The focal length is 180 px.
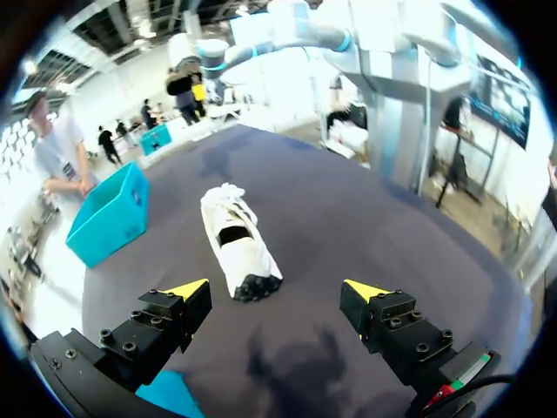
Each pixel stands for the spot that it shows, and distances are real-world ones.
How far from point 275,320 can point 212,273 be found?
0.498 ft

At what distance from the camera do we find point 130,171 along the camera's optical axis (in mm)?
485

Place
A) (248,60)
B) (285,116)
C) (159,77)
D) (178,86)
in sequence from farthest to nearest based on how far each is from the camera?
(159,77), (285,116), (248,60), (178,86)

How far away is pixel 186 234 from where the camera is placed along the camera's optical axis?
41.1cm

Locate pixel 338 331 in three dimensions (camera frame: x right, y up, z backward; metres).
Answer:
(0.090, -0.173, -0.218)

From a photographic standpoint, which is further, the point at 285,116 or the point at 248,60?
the point at 285,116

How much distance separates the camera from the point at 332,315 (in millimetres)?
239

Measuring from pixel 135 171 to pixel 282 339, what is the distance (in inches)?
28.59

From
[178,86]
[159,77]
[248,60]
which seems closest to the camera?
[178,86]

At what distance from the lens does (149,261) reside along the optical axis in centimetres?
36.1

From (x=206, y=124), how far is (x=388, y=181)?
1678mm

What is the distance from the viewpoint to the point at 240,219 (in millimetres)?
299

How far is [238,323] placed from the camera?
0.248 metres

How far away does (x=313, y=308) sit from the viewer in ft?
0.829

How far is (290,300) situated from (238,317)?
89mm

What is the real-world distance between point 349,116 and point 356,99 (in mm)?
347

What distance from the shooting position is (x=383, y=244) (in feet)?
1.029

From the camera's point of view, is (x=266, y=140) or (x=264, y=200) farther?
(x=266, y=140)

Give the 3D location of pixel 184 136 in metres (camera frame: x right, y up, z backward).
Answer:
(-0.807, 0.671, -1.365)

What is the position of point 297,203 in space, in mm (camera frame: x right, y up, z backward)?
(47, 23, -436)

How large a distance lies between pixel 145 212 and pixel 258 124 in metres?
2.888

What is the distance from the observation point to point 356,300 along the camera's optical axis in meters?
0.082

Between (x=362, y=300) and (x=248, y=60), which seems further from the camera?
(x=248, y=60)
